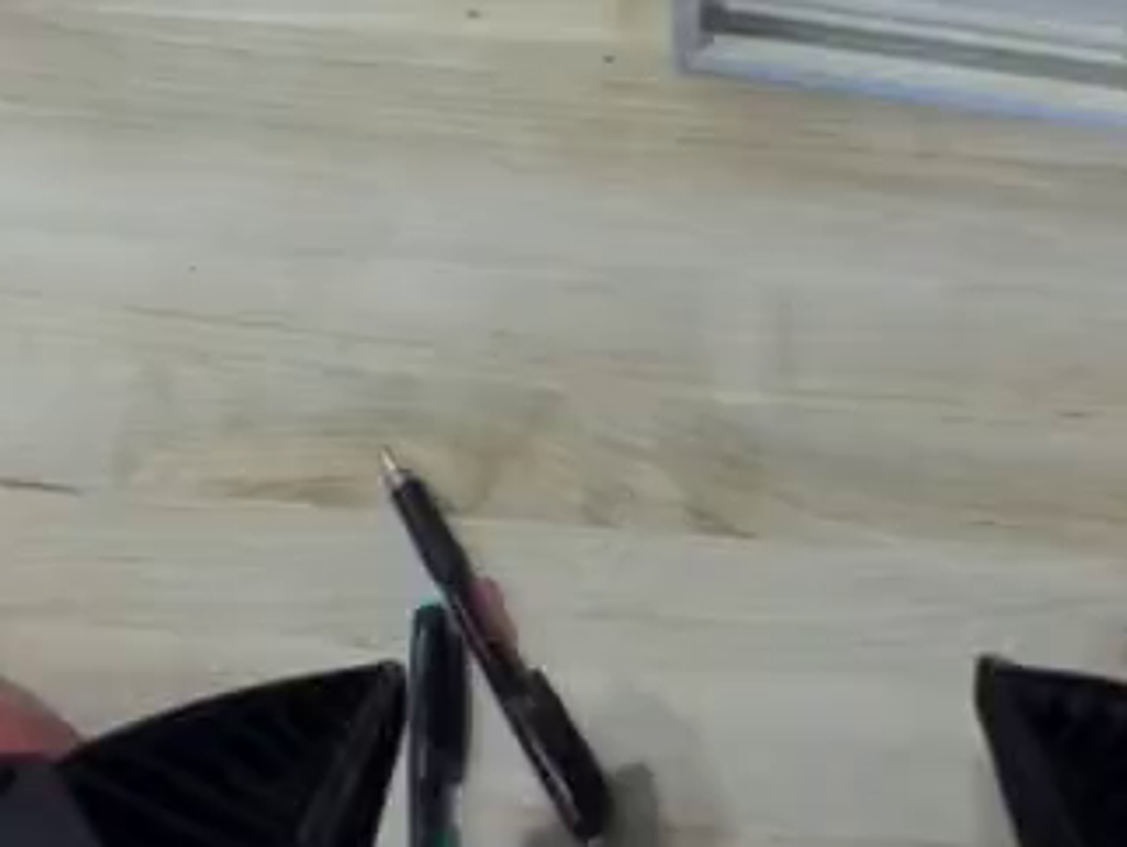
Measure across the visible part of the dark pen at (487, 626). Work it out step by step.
Actual size ≈ 14.1 cm
Edge pixels: (390, 453), (604, 835)
Size in pixels = √((604 - 390)² + (835 - 453)²) = 438 px
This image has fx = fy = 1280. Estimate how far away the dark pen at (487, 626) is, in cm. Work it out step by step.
Distance from the camera = focal length · actual size / size in pixels = 1280 · 14.1 / 438 = 41.2 cm
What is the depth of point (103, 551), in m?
0.41
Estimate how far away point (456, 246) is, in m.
0.44
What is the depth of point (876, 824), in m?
0.38
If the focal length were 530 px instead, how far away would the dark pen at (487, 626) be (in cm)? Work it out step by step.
Distance from the camera = focal length · actual size / size in pixels = 530 · 14.1 / 438 = 17.1 cm
